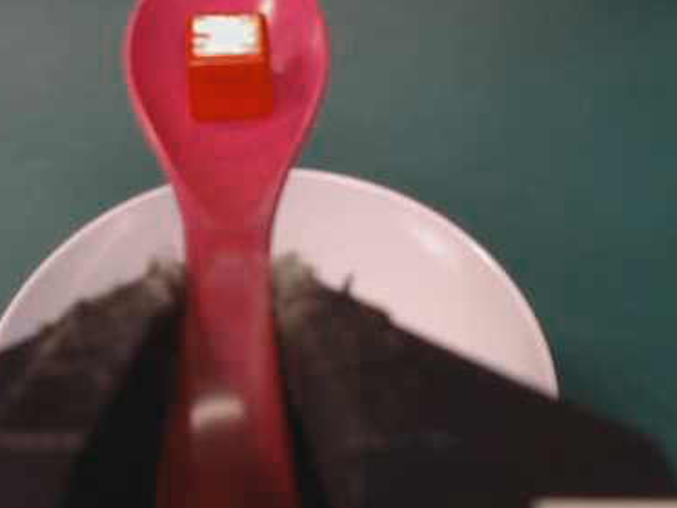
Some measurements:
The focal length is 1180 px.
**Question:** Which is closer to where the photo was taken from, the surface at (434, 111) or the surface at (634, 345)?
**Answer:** surface at (634, 345)

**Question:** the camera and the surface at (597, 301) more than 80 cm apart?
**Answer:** no

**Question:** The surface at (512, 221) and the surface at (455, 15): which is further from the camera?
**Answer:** surface at (455, 15)

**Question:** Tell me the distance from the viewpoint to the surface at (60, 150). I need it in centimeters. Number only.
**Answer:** 45.8

